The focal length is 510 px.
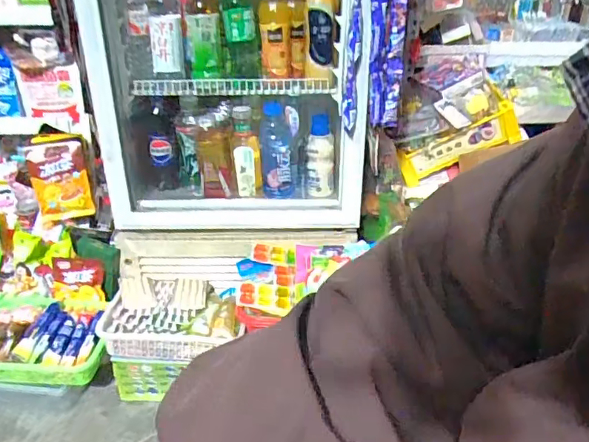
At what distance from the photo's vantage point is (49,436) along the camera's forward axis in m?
0.91

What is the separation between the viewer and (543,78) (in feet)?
4.16

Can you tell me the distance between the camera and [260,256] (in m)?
1.04

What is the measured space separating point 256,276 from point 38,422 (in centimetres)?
47.0

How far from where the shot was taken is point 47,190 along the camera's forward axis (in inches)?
42.45

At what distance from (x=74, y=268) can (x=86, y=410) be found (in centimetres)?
28.2

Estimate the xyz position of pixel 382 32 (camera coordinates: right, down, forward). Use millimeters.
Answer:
(152, -325, 877)

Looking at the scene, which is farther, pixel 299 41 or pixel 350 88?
pixel 299 41

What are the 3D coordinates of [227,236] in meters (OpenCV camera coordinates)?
(-0.140, 0.032, 1.070)

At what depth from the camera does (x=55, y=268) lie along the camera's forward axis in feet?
3.47

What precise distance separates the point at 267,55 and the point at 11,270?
27.33 inches

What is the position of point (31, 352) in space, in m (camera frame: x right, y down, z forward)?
(-0.488, 0.244, 0.944)

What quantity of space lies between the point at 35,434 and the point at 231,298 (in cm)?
41.5

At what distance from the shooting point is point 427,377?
275 mm

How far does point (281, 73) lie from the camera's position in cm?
102.9

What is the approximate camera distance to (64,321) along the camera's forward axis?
3.243 ft

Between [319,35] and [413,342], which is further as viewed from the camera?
[319,35]

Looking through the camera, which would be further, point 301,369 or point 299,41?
point 299,41

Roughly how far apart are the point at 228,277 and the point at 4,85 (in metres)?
0.64

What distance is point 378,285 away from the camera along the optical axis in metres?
0.30

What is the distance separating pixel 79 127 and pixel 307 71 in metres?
0.54

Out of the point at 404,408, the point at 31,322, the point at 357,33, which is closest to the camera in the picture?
the point at 404,408

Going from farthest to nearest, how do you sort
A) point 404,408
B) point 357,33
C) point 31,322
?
point 31,322 → point 357,33 → point 404,408
